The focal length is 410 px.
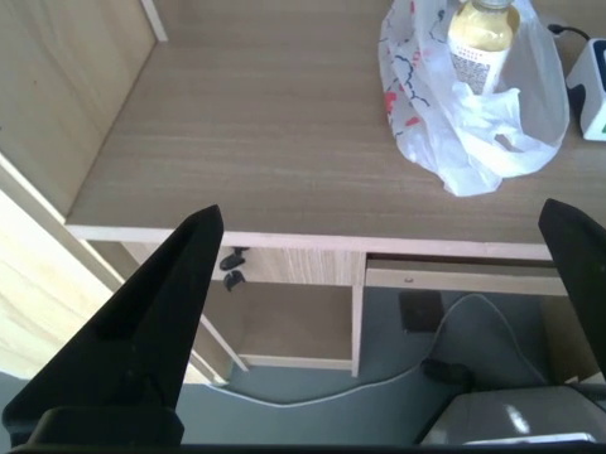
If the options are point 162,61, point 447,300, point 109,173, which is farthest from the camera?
point 447,300

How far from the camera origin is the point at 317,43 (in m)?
0.60

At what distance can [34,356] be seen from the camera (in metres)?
0.84

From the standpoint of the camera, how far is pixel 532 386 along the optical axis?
93.7cm

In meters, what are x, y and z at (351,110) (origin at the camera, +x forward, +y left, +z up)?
(0.514, -0.061, 0.143)

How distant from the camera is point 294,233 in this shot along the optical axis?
0.41 meters

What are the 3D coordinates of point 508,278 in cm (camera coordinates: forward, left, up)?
(48.8, -25.1, -6.3)

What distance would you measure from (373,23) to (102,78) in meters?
0.38

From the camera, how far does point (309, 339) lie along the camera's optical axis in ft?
3.12

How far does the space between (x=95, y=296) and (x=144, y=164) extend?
0.655ft

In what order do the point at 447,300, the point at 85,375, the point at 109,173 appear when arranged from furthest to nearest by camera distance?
the point at 447,300 → the point at 109,173 → the point at 85,375

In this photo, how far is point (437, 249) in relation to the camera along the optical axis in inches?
16.15

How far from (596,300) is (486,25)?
1.146 ft

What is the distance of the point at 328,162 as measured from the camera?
1.536ft

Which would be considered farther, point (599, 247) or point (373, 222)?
point (373, 222)

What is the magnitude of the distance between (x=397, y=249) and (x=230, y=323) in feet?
1.82

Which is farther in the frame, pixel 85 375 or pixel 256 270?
pixel 256 270

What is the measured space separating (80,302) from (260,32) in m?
0.45

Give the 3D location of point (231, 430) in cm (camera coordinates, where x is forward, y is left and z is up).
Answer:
(96.2, 16.1, -46.7)

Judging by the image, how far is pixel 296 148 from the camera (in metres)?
0.48

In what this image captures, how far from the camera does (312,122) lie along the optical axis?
19.94 inches

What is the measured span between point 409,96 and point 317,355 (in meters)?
0.66

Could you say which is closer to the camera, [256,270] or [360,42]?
[256,270]
